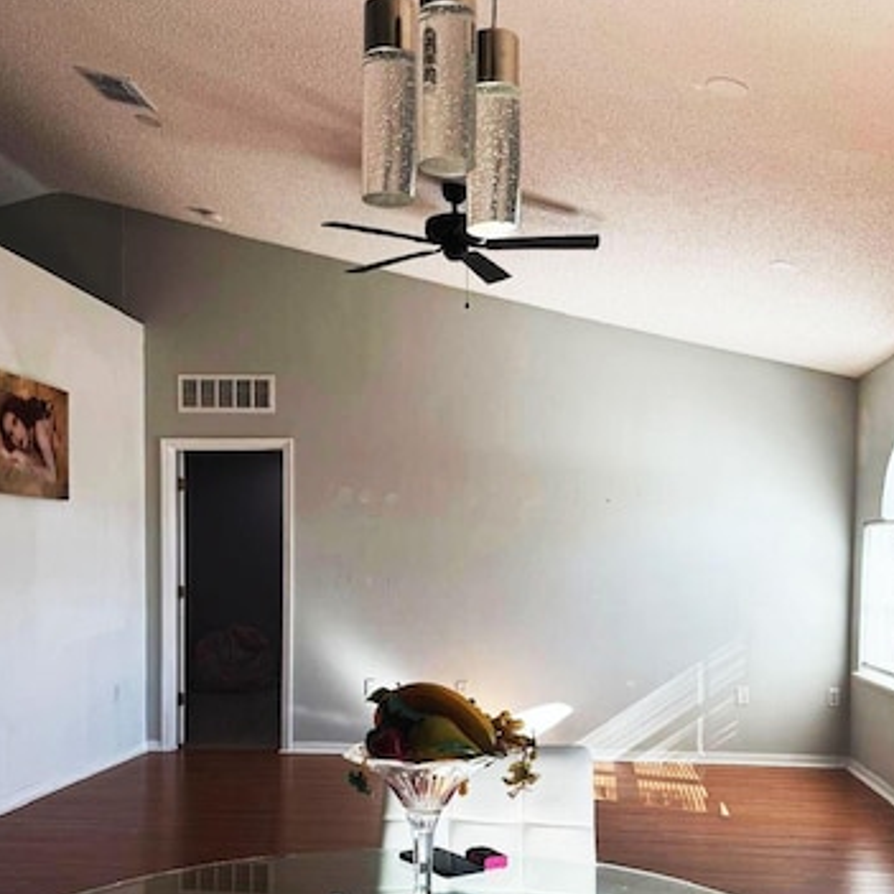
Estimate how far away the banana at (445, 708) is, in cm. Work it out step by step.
Endpoints: (395, 686), (495, 742)
Actual size ≈ 17.3 cm
Apparent size = √((495 − 395)² + (742 − 686)²) = 115 px
Focal length ≈ 1140 px
Depth = focal length × actual size / apparent size = 1140 × 17.3 / 115 = 171.5 cm
